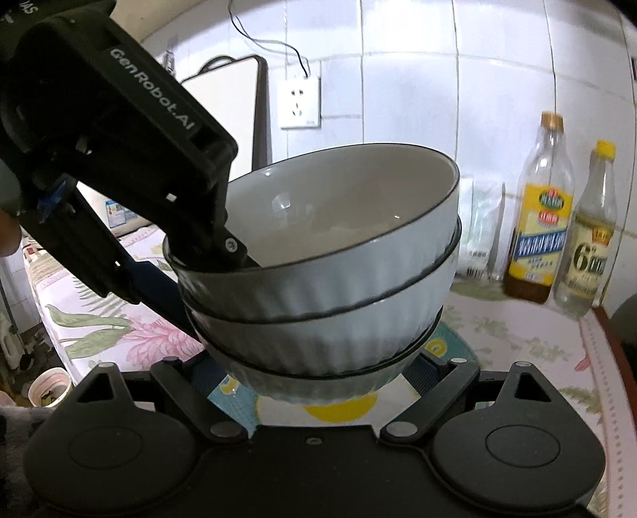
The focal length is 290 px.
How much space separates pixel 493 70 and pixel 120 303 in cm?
62.8

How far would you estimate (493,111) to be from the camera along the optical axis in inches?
12.41

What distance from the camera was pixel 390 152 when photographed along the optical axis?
0.415ft

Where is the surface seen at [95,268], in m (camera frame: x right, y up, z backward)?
(-0.111, 0.004, -0.120)

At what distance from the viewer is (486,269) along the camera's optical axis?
1.254 feet

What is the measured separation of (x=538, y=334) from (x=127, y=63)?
409 millimetres

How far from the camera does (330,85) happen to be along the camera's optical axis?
1.396ft

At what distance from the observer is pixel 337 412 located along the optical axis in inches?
7.28

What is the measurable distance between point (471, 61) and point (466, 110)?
0.081 metres

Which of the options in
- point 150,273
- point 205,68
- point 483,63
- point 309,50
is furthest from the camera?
point 205,68

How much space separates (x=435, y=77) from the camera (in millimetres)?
338

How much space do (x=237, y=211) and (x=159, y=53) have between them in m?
0.844

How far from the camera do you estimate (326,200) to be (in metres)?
0.150

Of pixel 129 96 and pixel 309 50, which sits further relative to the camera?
pixel 309 50

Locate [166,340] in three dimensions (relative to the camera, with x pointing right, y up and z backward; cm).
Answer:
(-15.9, -6.9, -28.7)

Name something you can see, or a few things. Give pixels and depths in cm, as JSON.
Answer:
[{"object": "oil bottle", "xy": [541, 214], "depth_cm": 28.8}]

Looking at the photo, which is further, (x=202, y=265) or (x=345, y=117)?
(x=345, y=117)

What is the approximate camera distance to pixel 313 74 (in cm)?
42.9
